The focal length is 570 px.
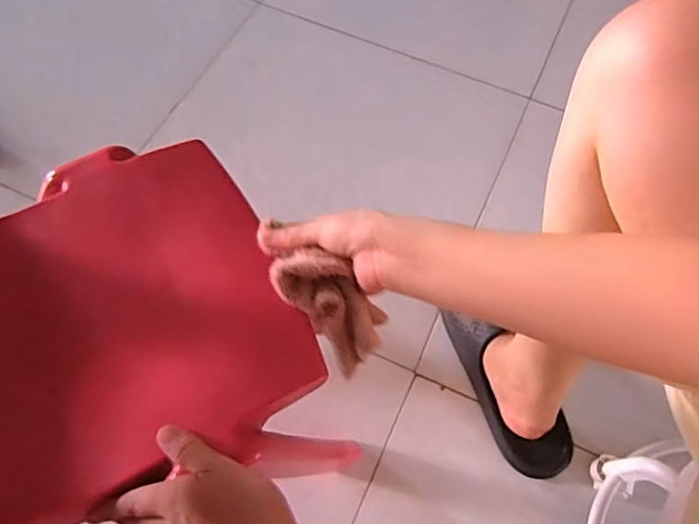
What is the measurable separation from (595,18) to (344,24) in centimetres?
46.7

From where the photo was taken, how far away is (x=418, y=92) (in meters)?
0.96

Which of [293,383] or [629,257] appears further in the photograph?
[293,383]

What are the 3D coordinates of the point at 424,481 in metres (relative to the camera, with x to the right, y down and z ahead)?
(0.091, 0.264, 0.682)

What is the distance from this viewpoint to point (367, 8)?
3.459 feet

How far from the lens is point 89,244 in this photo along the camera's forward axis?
508 millimetres

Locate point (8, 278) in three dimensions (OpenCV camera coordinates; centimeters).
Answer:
(-29.6, 1.4, 49.8)

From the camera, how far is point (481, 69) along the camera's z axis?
989 millimetres

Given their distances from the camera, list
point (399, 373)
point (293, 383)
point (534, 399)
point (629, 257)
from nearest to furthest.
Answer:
point (629, 257)
point (293, 383)
point (534, 399)
point (399, 373)

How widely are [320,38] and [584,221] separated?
721 millimetres

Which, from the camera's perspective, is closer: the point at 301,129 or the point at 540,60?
the point at 301,129

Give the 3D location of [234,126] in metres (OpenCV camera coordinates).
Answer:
(-0.181, -0.214, 0.900)

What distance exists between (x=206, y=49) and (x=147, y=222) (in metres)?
0.64

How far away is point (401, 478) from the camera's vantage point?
684 mm

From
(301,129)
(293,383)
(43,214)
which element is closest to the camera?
(293,383)

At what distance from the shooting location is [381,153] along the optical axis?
896 mm

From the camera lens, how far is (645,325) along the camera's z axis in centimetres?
34.4

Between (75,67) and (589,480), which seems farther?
(75,67)

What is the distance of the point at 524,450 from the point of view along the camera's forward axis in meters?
0.69

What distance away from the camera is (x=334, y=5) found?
3.447 feet

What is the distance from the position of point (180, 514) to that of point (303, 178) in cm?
56.9

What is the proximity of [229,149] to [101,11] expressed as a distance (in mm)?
409

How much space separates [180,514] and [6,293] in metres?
0.25
